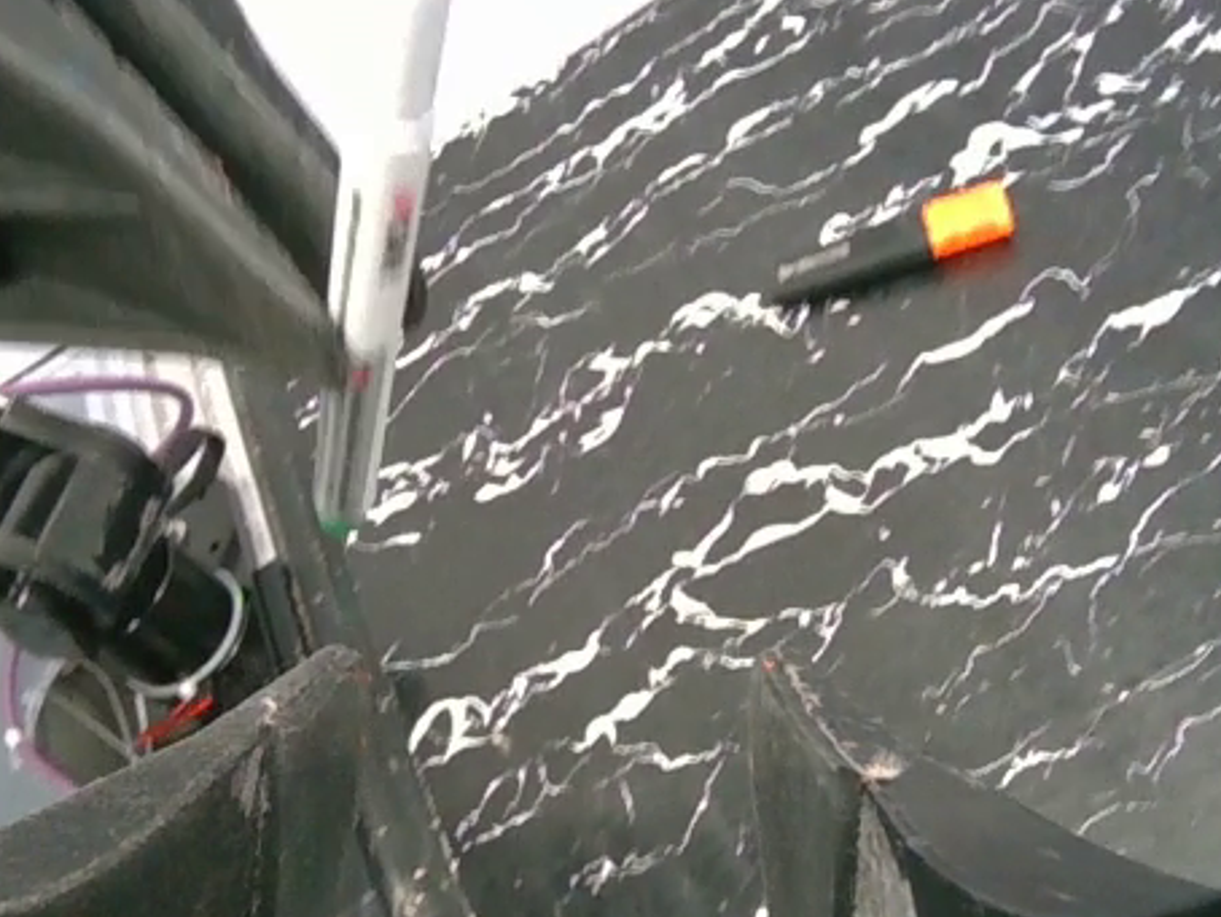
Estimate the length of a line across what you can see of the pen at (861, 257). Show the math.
True span ≈ 10.6 cm
Edge pixels: (772, 290), (1010, 203)
Apparent span = √((1010 − 772)² + (290 − 203)²) = 253 px
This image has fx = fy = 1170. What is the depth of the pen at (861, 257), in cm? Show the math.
Depth = focal length × true span / apparent span = 1170 × 10.6 / 253 = 49.0 cm
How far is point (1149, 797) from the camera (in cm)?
36.4
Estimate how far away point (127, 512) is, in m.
0.460
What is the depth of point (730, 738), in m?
0.430
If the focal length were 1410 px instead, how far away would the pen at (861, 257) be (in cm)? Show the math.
Depth = focal length × true span / apparent span = 1410 × 10.6 / 253 = 59.1 cm
